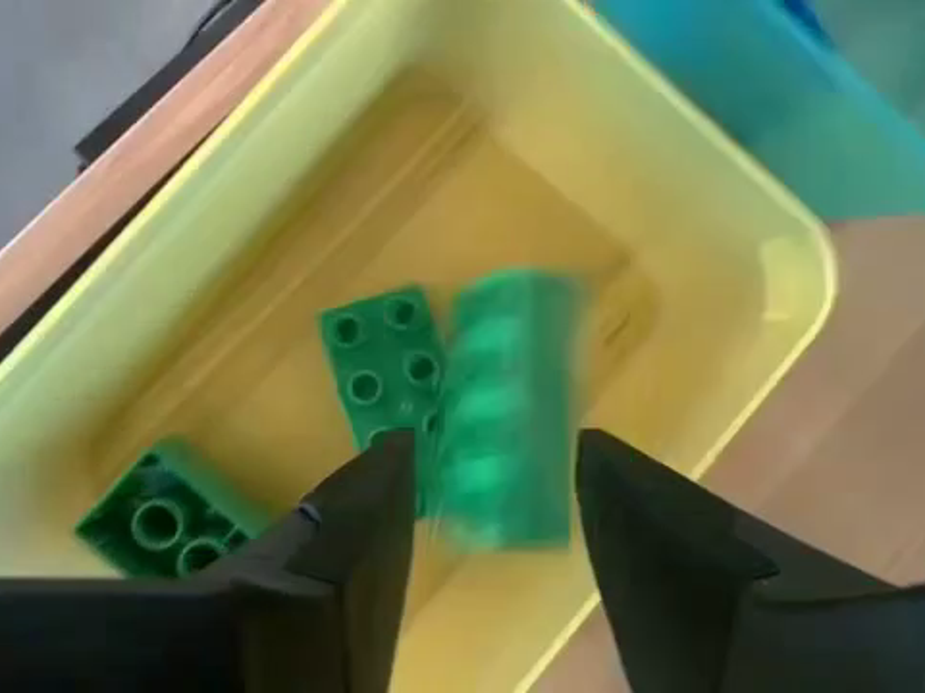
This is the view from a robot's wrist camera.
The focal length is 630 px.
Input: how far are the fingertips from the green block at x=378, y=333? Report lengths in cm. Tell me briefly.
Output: About 7.5 centimetres from the green block at x=378, y=333.
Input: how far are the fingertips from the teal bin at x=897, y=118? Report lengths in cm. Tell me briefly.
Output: About 12.2 centimetres from the teal bin at x=897, y=118.
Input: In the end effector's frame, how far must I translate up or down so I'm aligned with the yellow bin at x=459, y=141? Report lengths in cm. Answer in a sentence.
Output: The gripper should go 5.1 centimetres up.
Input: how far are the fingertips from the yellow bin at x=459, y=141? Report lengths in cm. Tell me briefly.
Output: About 12.1 centimetres from the yellow bin at x=459, y=141.
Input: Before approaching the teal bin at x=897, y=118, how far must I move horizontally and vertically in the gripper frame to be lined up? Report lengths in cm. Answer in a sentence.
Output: Move 9.2 centimetres right and 5.8 centimetres up.
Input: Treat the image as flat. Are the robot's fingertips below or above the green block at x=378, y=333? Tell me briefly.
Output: The robot's fingertips appear below the green block at x=378, y=333 in the image.
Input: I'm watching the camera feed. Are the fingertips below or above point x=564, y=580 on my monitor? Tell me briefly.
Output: In the 2D image, the fingertips are above point x=564, y=580.
